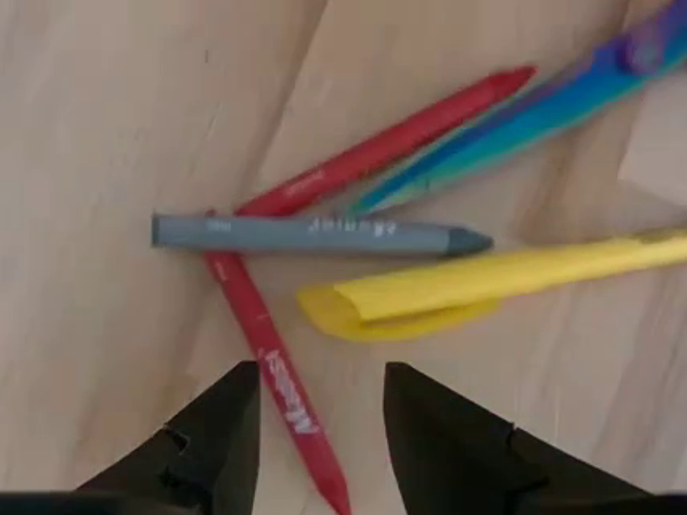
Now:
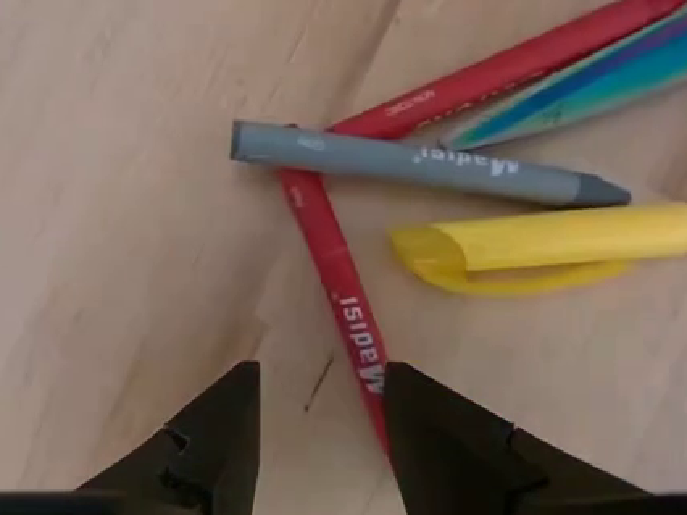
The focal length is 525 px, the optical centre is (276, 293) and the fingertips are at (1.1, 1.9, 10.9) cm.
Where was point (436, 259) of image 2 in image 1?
[335, 313]
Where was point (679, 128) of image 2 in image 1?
[528, 184]
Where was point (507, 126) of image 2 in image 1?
[386, 196]
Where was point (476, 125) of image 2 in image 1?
[361, 196]
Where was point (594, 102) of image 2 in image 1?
[455, 171]
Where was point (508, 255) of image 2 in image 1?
[395, 304]
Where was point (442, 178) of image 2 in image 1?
[335, 244]
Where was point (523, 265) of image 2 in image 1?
[409, 311]
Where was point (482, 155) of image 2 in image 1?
[366, 220]
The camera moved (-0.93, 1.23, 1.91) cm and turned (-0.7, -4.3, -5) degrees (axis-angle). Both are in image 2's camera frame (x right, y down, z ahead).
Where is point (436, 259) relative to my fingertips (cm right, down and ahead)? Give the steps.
Match in image 1: (335, 313)
Lens distortion: small
With the camera's turn undone = (335, 313) rotated by (0.7, 4.3, 5) degrees = (374, 314)
Shift in x = 374 − 436 = -62 px
Pixels from centre = 374 − 276 = 98 px
Depth = (focal length × move right − pixels from centre × move ahead) ÷ shift = (525 × (-0.93) − 98 × 1.91) ÷ (-62) = (-488.25 − 187.18) ÷ (-62) = -675.43 ÷ (-62) = 10.9 cm
Right of the camera = (x − centre x) × depth ÷ focal length = (436 − 276) × 10.9 ÷ 525 = 3.3 cm
Down from the camera = (y − centre y) × depth ÷ focal length = (259 − 293) × 10.9 ÷ 525 = -0.7 cm
Offset = (right, down, depth) − fingertips = (3.3, -0.7, 10.9) − (1.1, 1.9, 10.9) = (2.2, -2.6, 0.0) cm
Is that point where the fingertips would close? no
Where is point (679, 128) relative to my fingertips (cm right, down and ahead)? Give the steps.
Match in image 1: (528, 184)
Lens distortion: small
With the camera's turn undone = (528, 184) rotated by (0.7, 4.3, 5) degrees = (588, 198)
Shift in x = 588 − 679 = -91 px
Pixels from centre = 588 − 276 = 312 px
Depth = (focal length × move right − pixels from centre × move ahead) ÷ shift = (525 × (-0.93) − 312 × 1.91) ÷ (-91) = (-488.25 − 595.92) ÷ (-91) = -1084.17 ÷ (-91) = 11.9 cm
Right of the camera ≈ 9.3 cm
Down from the camera ≈ -3.8 cm
Offset = (right, down, depth) − fingertips = (9.3, -3.8, 11.9) − (1.1, 1.9, 10.9) = (8.2, -5.7, 1.0) cm
Is that point where the fingertips would close? no
